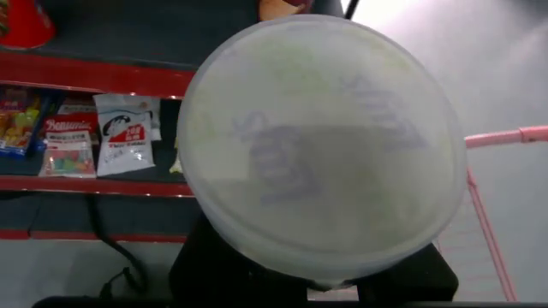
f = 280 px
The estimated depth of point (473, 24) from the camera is 2104 mm.
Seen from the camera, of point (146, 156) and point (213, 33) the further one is point (146, 156).
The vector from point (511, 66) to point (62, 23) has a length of 2631 mm.
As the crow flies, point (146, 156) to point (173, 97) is 387 mm.
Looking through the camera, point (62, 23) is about 372 mm away.
